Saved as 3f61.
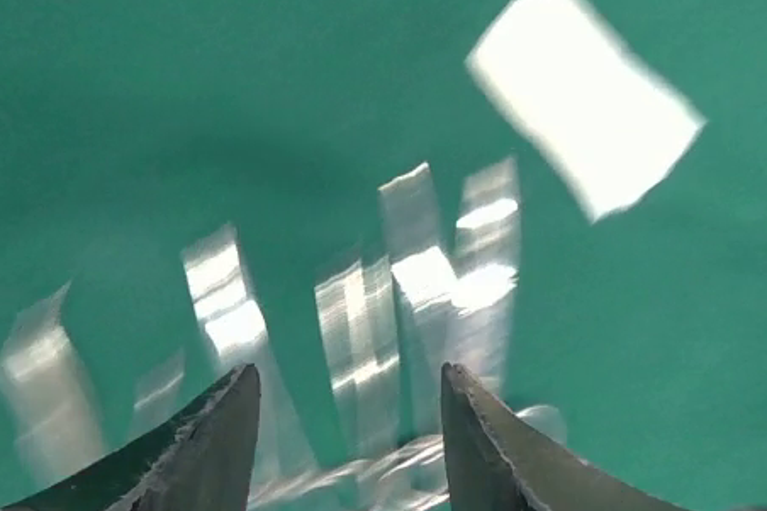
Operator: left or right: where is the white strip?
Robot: right
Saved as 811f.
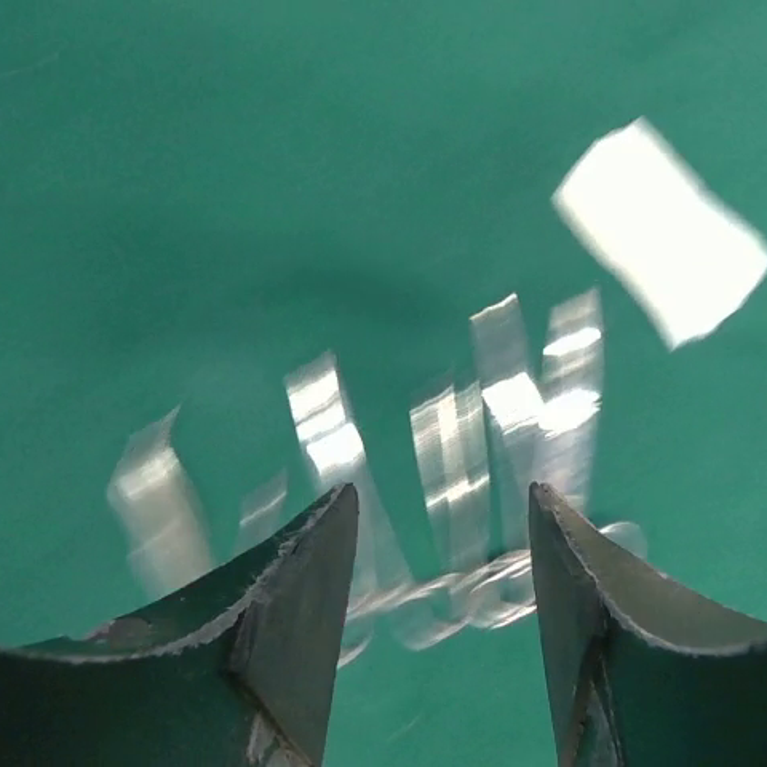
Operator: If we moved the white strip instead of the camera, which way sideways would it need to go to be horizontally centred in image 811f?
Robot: left
